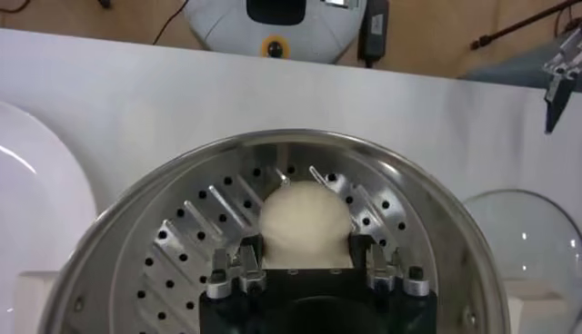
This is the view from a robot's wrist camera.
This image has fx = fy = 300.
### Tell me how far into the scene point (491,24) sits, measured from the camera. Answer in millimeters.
It's roughly 1205 millimetres from the lens.

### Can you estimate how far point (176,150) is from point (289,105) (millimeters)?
My estimate is 155 millimetres.

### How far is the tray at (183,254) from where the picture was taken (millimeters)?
Somewhere near 246 millimetres.

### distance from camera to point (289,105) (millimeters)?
Depth: 392 millimetres.

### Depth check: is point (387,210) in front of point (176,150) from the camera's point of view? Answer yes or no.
yes

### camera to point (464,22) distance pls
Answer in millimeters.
Its depth is about 1187 millimetres.

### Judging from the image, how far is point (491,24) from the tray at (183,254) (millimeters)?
About 1474 millimetres.

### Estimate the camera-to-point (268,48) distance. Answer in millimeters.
861 millimetres from the camera.

